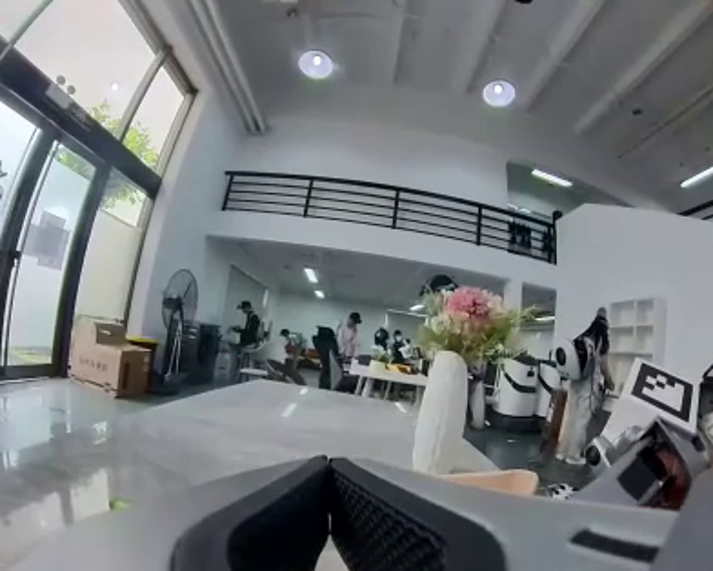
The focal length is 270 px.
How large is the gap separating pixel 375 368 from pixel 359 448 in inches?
51.51

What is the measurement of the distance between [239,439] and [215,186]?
15.314 feet

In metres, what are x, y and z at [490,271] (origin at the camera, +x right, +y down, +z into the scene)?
(2.084, -0.244, 4.174)

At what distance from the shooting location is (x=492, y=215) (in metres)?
4.625

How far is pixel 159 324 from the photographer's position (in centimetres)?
304.1

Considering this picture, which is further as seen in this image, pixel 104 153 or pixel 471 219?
pixel 471 219

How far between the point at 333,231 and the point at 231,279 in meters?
2.397

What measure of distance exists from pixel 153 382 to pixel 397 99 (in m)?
5.995

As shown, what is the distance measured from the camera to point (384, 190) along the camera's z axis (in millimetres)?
4561

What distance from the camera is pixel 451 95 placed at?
4.891 metres

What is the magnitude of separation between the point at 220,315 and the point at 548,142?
24.030ft

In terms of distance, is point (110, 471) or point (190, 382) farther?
point (190, 382)

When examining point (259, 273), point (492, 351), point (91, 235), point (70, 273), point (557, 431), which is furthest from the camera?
point (259, 273)

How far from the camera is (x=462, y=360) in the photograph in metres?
0.411

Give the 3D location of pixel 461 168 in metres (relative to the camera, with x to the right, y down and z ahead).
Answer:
(1.871, -2.107, 4.739)

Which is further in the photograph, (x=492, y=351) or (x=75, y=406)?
(x=75, y=406)

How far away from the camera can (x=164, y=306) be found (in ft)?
7.796

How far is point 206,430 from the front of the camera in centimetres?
37.5

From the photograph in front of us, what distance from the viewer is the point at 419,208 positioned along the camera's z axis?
14.948 ft

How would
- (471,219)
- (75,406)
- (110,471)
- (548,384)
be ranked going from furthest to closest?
(471,219) > (548,384) > (75,406) > (110,471)

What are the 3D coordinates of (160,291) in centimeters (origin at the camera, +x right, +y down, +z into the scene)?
(-254.0, 2.0, 307.2)

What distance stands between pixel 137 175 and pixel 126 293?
147.6 centimetres

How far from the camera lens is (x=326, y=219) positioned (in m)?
4.261
